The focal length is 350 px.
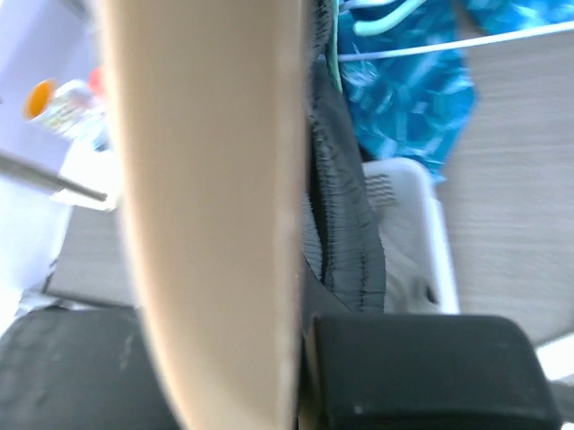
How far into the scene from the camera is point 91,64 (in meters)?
0.959

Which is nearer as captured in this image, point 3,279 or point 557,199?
point 557,199

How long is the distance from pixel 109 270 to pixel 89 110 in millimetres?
335

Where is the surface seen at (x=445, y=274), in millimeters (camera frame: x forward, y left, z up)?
(372, -167, -64)

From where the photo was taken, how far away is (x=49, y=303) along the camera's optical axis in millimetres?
772

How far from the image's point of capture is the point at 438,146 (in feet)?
1.685

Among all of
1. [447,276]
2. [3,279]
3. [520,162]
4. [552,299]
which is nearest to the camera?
[447,276]

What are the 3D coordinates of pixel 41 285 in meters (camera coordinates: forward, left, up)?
(0.802, 0.570, -0.164)

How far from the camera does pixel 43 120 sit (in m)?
0.661

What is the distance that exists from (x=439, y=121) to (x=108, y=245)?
683 mm

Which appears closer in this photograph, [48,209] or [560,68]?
[560,68]

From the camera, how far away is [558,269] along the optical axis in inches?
16.54

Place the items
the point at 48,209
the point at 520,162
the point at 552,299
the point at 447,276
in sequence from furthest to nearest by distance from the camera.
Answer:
the point at 48,209 > the point at 520,162 > the point at 552,299 > the point at 447,276

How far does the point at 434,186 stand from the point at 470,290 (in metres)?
0.151

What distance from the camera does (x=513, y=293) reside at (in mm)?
432

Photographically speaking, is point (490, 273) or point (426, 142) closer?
point (490, 273)

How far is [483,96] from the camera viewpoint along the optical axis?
511mm

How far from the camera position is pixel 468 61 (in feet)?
1.748

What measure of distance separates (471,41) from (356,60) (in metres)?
0.211

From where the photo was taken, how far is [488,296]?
44.1 centimetres

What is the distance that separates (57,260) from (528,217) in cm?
91.7

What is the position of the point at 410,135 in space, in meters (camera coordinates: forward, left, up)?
(0.521, -0.181, 0.117)

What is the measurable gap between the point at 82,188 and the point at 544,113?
0.752m
